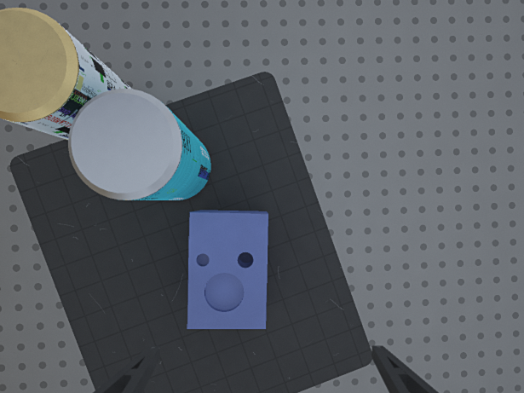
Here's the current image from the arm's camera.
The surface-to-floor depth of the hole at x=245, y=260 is 21 mm.
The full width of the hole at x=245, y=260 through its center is 13 mm.
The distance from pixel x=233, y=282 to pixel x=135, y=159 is 127 mm.
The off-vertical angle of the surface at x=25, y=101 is 90 degrees.
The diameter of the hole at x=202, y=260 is 10 mm.
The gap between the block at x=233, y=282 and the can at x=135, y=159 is 15 mm.
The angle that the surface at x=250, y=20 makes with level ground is 0 degrees.
